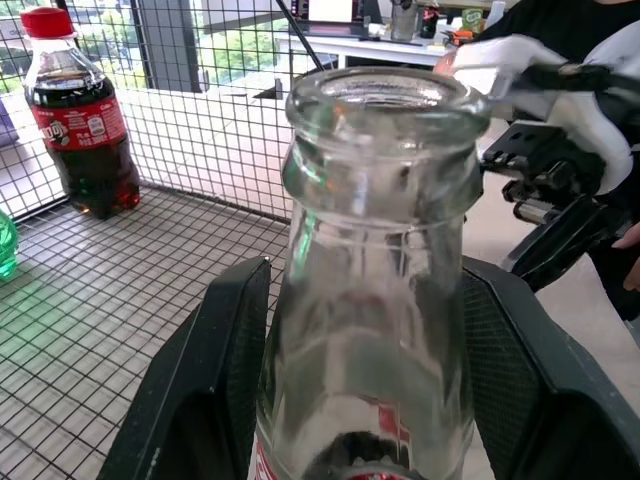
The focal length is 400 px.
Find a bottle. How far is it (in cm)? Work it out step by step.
Position in the image: (72, 100)
Endpoints: (38, 126), (114, 94)
Apparent size = sqrt((114 - 38)**2 + (126 - 94)**2) = 82 px
Physical size ~ 6.0 cm
Distance from the camera = focal length * physical size / apparent size = 400 * 6.0 / 82 = 29.3 cm
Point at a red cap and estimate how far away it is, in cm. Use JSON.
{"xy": [45, 22], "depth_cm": 26.8}
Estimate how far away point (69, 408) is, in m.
0.206
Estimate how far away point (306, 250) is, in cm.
7.8
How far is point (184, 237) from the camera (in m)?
0.334
